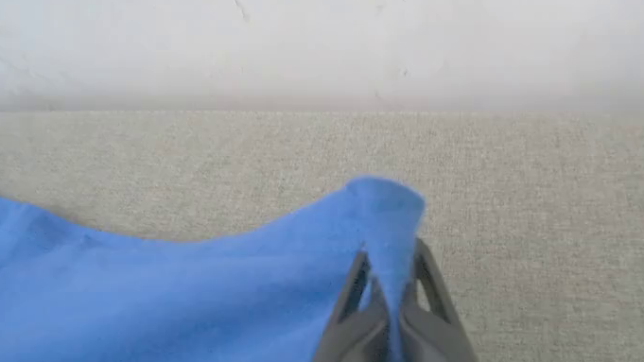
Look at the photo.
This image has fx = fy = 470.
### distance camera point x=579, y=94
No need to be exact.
15 in

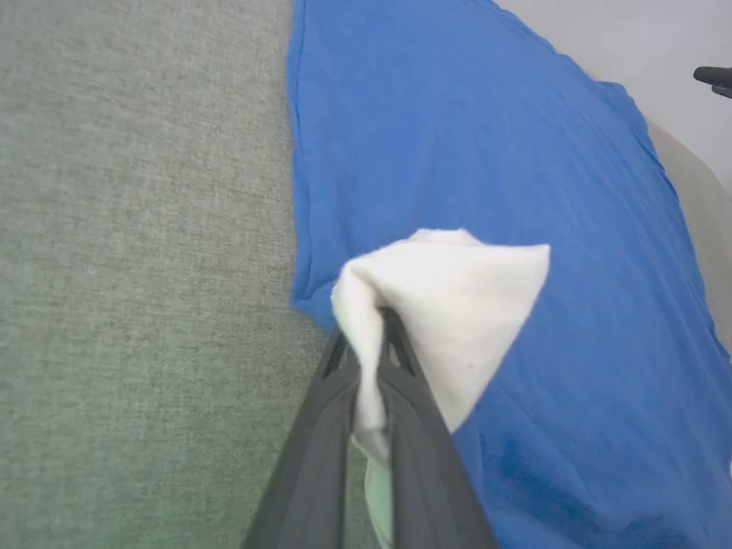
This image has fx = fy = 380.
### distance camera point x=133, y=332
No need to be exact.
4 in

